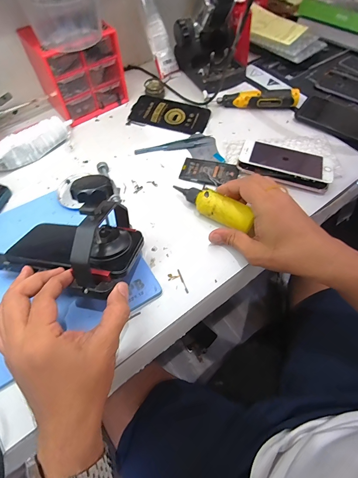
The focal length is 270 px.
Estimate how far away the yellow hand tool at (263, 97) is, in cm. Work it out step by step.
Edges: (216, 101), (299, 98)
Actual size parallel to the image plane ≈ 15.1 cm
Apparent size = sqrt((299 - 216)^2 + (101 - 98)^2) = 83 px
Depth = focal length * actual size / apparent size = 270 * 15.1 / 83 = 49.1 cm
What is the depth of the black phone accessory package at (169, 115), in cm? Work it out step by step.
Edges: (132, 107), (207, 122)
Actual size parallel to the image plane ≈ 14.1 cm
Apparent size = sqrt((207 - 132)^2 + (122 - 107)^2) = 76 px
Depth = focal length * actual size / apparent size = 270 * 14.1 / 76 = 50.1 cm
